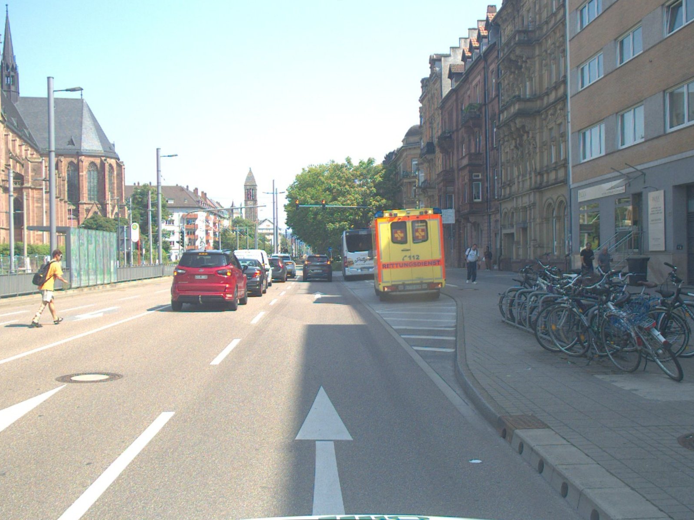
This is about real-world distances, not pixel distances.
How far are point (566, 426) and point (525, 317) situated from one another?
6690mm

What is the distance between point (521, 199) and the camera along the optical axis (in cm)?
4436

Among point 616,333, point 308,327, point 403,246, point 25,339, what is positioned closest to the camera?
point 616,333

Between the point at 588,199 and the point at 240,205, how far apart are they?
33091 millimetres

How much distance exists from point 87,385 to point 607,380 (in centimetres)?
597

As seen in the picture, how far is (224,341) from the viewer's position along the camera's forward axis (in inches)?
489

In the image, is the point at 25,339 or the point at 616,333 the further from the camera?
the point at 25,339

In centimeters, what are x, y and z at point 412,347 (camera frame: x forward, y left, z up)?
(1148, -108, -137)

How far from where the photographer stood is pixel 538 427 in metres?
5.89

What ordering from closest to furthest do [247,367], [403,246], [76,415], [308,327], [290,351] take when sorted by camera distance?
[76,415]
[247,367]
[290,351]
[308,327]
[403,246]

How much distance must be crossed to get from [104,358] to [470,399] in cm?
566

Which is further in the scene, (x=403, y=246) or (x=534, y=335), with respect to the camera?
(x=403, y=246)

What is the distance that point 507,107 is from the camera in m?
43.6

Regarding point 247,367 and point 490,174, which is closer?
point 247,367

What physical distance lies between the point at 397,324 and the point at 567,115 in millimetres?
25363

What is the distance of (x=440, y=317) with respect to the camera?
1608cm

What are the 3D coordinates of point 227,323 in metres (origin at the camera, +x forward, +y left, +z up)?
(15.61, 2.68, -1.35)

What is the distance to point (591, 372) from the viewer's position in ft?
27.7

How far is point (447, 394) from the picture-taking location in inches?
313

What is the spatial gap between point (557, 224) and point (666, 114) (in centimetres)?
1256

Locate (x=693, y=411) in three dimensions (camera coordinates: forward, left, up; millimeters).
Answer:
(6261, -3075, -1284)

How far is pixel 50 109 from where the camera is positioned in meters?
29.8

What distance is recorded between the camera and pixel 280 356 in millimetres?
10611
